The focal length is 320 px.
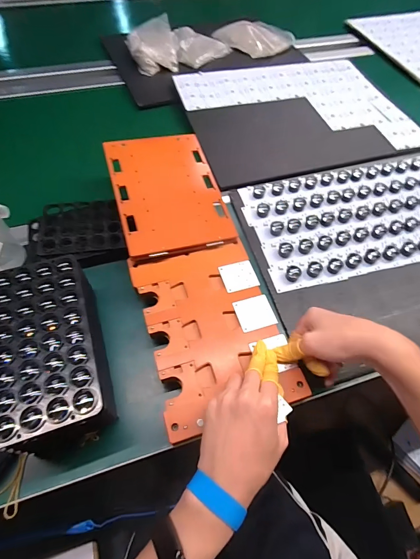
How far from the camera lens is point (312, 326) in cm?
37.8

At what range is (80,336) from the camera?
0.340 metres

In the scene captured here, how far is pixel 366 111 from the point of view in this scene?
0.707 m

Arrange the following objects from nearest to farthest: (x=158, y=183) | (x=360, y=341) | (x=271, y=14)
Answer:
(x=360, y=341) → (x=158, y=183) → (x=271, y=14)

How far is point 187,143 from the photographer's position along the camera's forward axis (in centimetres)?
55.6

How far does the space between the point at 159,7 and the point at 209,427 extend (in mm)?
1346

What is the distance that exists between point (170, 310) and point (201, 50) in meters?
0.722

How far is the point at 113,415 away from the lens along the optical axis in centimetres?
37.5

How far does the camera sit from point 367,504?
2.255 ft

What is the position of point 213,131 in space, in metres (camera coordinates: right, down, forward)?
(0.008, -0.318, 0.685)

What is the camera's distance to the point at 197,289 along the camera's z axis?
0.439 m

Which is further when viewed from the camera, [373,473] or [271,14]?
[271,14]

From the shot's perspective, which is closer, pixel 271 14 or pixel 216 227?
pixel 216 227

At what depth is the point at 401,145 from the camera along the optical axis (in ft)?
2.151

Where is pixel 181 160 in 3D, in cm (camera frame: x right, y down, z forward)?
(-4.7, -20.0, 53.5)

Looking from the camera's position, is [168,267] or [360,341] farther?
[168,267]

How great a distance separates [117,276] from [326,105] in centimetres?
60.6

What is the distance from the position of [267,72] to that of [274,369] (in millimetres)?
736

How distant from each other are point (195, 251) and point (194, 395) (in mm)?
201

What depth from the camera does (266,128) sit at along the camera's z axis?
69.3cm

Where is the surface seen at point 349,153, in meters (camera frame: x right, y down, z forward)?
(0.288, -0.259, 0.654)

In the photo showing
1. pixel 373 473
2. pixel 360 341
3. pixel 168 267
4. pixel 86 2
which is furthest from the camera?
pixel 86 2

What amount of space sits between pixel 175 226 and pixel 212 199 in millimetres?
79
